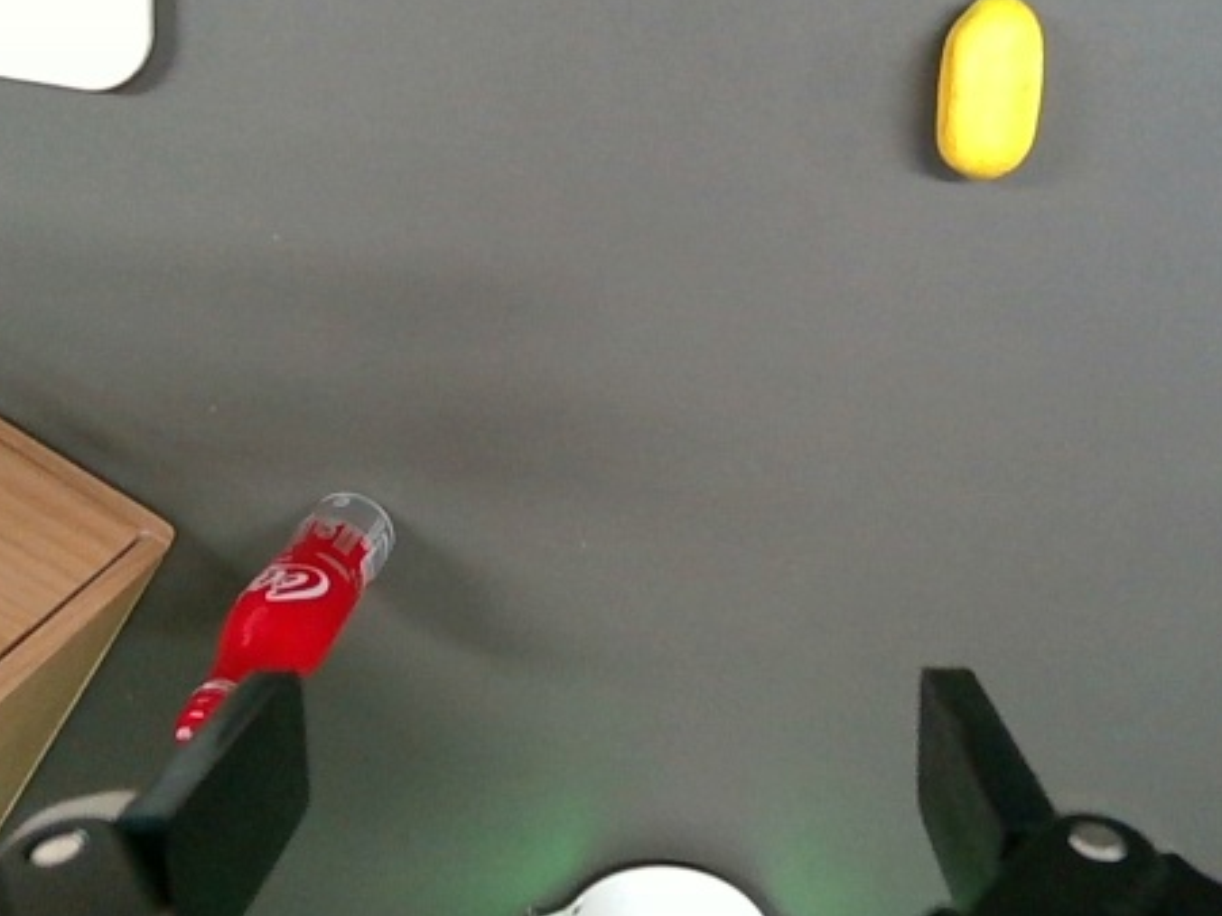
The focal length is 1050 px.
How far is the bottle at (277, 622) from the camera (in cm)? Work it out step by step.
Real span ~ 5.1 cm
Edge pixels: (239, 597), (325, 655)
Span in pixels = sqrt((325 - 239)**2 + (655 - 597)**2) = 104 px
Distance from the camera = focal length * real span / span in pixels = 1050 * 5.1 / 104 = 51.5 cm
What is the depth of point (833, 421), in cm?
58.3
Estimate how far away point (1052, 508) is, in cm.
59.2
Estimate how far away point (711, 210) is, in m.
0.549
